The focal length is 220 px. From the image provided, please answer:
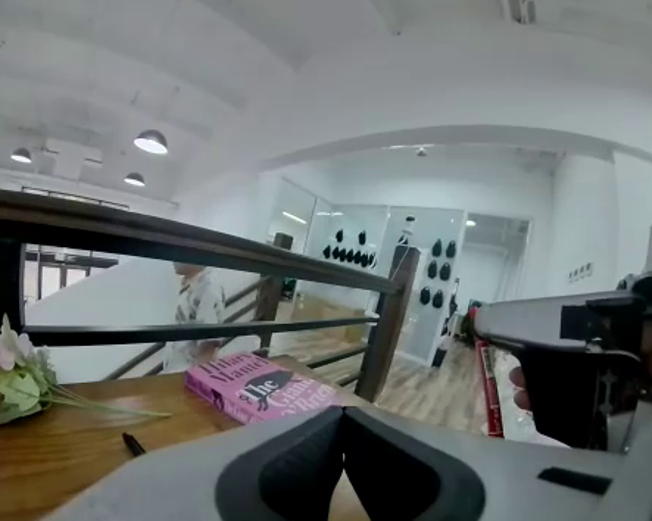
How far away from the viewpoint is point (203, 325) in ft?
1.62

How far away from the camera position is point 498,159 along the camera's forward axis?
2.69 meters

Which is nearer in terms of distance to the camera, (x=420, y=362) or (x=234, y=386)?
(x=234, y=386)

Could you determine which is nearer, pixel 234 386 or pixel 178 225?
pixel 234 386

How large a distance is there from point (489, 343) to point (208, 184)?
4688 millimetres

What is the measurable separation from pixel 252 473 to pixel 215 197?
4.35 meters

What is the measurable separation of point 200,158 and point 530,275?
5874 millimetres

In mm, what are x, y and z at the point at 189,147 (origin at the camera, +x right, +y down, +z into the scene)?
(-2766, -2370, 4040)

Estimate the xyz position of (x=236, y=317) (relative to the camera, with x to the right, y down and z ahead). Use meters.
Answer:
(-0.917, 0.554, 2.120)

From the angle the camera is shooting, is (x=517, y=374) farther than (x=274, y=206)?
No

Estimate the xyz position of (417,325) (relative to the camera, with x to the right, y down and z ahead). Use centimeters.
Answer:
(137.8, 96.3, 307.0)

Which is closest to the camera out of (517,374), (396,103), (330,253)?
(517,374)

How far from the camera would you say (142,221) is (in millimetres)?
346

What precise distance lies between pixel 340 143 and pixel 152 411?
227.5 centimetres

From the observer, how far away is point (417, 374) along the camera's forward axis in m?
2.40

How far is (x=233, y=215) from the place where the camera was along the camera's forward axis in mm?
3376

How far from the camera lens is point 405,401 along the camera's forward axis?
5.533 ft

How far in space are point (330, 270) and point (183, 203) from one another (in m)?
5.03

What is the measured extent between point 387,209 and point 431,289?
162.1 cm

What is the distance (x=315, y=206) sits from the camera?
4.42m

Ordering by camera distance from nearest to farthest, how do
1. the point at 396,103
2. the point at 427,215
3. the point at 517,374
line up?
the point at 517,374
the point at 396,103
the point at 427,215

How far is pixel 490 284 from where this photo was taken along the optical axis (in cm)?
325.9

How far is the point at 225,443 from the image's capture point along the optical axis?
6.1 centimetres
